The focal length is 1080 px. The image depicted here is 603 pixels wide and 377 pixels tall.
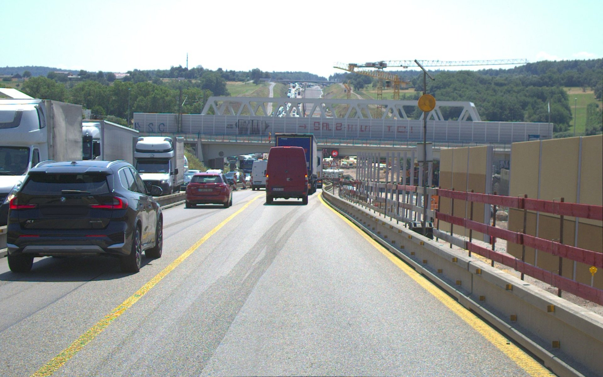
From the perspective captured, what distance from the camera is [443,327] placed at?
34.5 feet

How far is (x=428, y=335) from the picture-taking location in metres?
9.97

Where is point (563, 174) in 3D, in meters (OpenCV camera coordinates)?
(8.49, -0.33, 34.60)

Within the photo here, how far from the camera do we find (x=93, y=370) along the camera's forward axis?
8103 millimetres

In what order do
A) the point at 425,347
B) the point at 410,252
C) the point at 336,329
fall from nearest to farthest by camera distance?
the point at 425,347
the point at 336,329
the point at 410,252

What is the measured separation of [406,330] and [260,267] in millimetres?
6652

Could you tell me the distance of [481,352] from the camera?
905 cm

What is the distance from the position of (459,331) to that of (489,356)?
130 centimetres

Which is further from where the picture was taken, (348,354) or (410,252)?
(410,252)

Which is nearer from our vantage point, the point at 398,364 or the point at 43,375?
the point at 43,375

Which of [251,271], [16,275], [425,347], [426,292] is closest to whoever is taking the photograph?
[425,347]

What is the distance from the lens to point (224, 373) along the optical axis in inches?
316

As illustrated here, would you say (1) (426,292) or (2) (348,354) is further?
(1) (426,292)

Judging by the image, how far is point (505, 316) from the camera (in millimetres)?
10350

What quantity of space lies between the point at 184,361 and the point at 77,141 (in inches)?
842

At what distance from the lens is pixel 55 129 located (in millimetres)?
27059

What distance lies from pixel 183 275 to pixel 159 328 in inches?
199

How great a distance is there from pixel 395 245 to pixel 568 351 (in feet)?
41.6

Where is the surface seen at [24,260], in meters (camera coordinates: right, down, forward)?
(-3.78, 1.04, 14.80)

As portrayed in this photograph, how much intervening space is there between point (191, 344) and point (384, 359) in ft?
5.81

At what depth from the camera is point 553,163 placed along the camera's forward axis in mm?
35950

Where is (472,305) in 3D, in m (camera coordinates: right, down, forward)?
(1.89, 1.31, 11.75)

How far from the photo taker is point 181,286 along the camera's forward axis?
1385 cm
